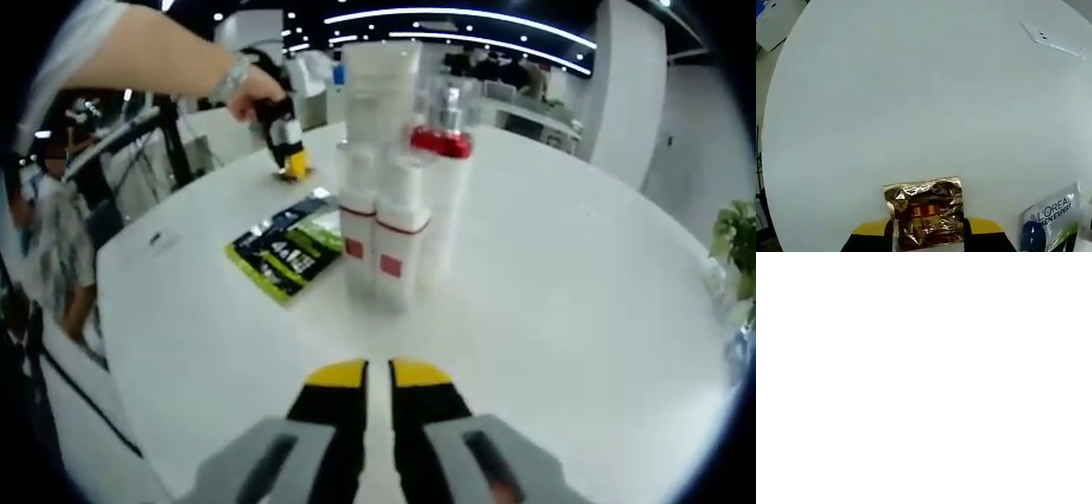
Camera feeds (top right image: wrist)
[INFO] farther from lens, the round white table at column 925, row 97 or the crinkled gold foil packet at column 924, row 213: The round white table
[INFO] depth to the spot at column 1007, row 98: 14 centimetres
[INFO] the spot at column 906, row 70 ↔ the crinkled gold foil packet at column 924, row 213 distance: 13 centimetres
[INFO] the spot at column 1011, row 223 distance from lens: 11 centimetres
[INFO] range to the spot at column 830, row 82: 15 centimetres
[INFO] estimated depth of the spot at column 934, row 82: 14 centimetres
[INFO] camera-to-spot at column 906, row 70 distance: 15 centimetres
